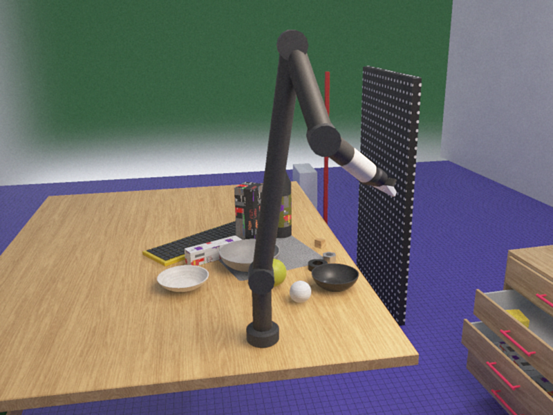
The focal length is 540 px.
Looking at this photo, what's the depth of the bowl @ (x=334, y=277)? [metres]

1.53

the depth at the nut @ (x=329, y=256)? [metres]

1.64

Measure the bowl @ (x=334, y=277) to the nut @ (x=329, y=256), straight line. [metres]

0.12

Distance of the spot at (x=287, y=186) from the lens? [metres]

1.79

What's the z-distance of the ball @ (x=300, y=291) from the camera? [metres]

1.38

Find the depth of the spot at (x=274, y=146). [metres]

1.09

